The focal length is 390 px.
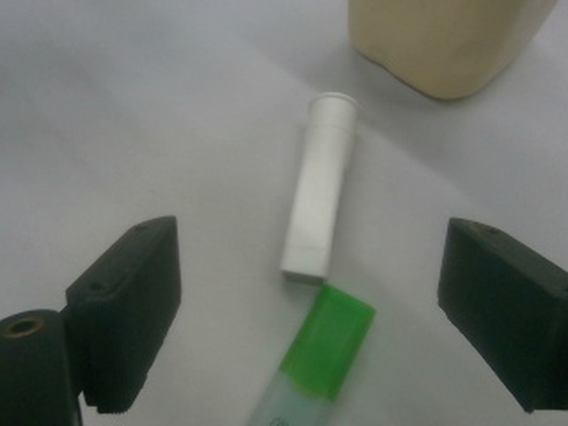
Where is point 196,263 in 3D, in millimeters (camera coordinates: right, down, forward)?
(-42, 24, 183)

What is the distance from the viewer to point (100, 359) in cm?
6.6

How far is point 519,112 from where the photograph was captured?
205 millimetres

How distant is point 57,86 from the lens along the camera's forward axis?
0.240 m

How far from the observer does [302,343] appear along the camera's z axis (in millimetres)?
151

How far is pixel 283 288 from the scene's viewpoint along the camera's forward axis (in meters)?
0.175

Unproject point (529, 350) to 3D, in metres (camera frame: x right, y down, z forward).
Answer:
(0.045, 0.025, 0.071)

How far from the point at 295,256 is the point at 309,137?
6.0 cm

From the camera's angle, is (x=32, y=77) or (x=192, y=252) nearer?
(x=192, y=252)

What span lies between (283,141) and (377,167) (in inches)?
2.04

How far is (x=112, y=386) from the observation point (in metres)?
0.067

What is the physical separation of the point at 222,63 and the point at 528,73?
175 millimetres

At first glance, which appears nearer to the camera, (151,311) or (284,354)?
(151,311)

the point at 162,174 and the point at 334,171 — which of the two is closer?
the point at 334,171

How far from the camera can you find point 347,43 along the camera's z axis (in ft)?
0.773

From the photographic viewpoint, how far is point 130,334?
6.9cm

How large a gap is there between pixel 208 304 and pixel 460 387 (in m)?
0.109

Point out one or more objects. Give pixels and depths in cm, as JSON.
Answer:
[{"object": "highlighter", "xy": [316, 267], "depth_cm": 15.6}, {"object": "cup", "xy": [448, 41], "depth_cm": 17.2}]
